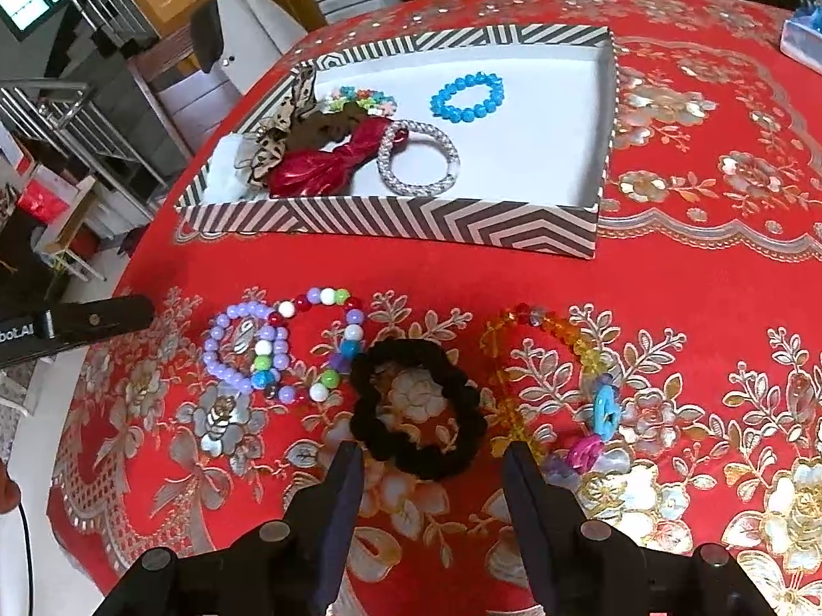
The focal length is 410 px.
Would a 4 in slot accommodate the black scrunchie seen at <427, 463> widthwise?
yes
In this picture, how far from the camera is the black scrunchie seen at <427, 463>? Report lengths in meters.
0.166 m
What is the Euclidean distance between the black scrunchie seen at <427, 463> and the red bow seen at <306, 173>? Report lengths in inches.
8.1 in
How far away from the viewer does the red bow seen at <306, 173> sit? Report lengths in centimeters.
25.3 cm
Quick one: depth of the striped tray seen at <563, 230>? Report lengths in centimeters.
17.4 cm
